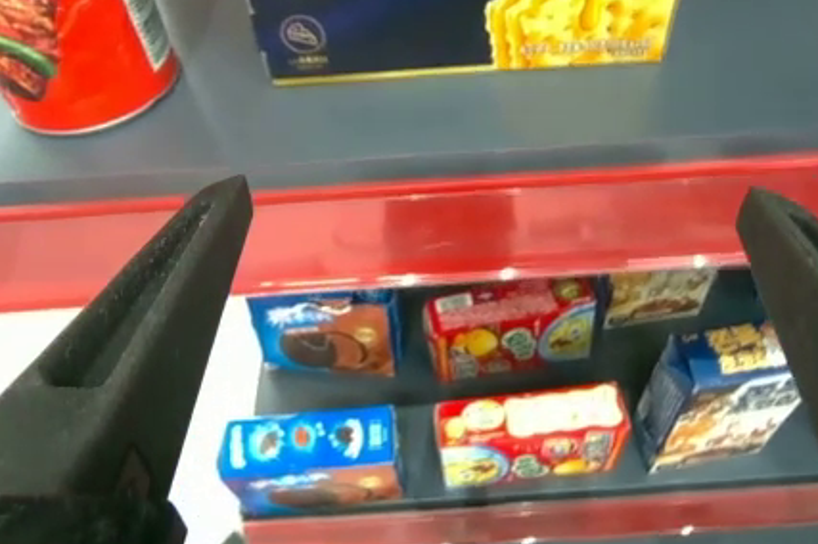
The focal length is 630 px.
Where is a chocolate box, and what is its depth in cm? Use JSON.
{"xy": [305, 462], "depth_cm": 45.4}
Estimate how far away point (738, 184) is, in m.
0.215
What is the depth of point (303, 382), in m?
0.584
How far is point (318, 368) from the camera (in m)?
0.585
